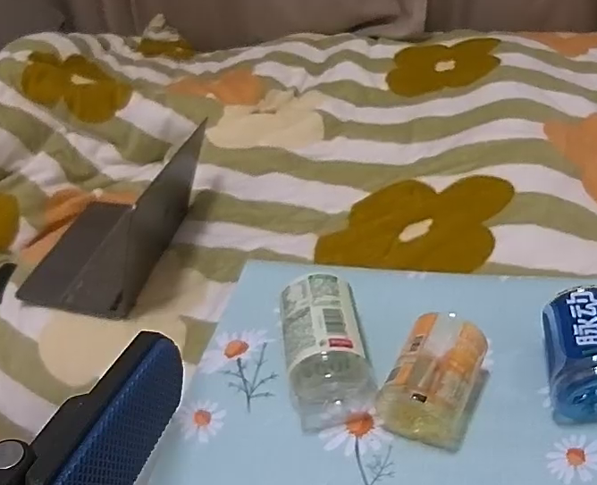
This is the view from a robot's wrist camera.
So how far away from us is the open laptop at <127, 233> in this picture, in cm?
68.9cm
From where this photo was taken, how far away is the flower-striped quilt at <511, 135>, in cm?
87.5cm
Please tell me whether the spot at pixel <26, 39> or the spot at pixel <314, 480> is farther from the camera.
the spot at pixel <26, 39>
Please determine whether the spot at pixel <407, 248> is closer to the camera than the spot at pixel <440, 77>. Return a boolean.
true
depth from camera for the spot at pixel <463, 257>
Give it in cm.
72.4cm
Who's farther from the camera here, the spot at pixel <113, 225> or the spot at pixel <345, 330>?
the spot at pixel <113, 225>
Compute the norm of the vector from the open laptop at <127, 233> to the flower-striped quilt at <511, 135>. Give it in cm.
63.6cm
